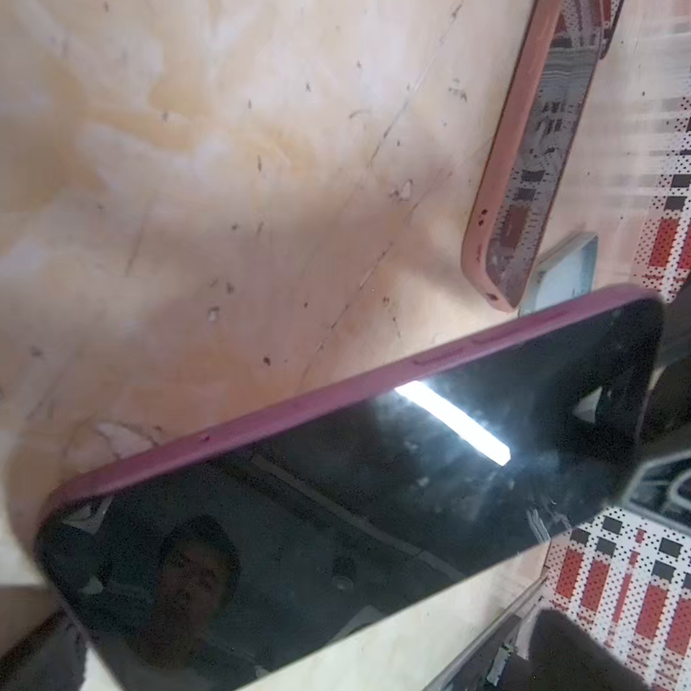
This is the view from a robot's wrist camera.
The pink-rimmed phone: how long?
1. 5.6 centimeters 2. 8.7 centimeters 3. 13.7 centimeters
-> 3. 13.7 centimeters
